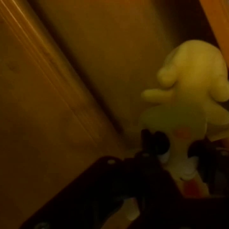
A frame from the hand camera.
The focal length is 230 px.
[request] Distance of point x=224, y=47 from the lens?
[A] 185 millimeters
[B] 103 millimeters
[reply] A
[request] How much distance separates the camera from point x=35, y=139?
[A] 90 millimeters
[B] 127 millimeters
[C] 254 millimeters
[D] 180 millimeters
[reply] C
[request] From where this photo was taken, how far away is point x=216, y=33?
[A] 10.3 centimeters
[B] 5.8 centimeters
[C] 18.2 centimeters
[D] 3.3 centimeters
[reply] C
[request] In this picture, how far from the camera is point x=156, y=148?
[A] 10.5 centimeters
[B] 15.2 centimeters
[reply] B
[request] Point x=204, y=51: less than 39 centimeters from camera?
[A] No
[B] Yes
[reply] B
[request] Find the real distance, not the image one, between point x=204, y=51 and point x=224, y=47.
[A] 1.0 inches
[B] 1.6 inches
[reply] A
